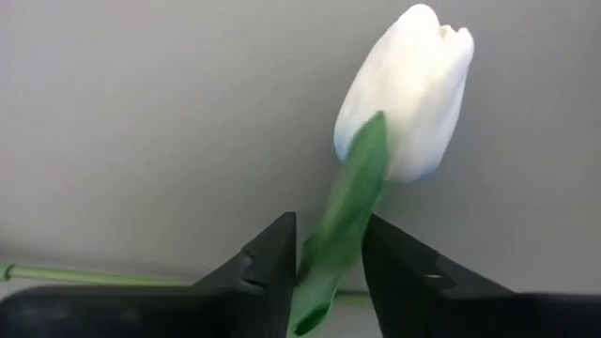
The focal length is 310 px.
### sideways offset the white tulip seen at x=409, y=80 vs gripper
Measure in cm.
Right by 1.9 cm.

